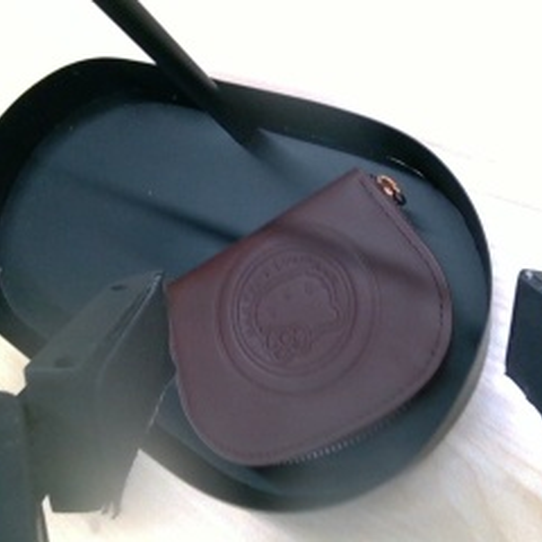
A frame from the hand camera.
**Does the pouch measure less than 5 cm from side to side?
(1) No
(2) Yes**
1

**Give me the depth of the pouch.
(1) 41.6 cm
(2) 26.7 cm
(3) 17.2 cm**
3

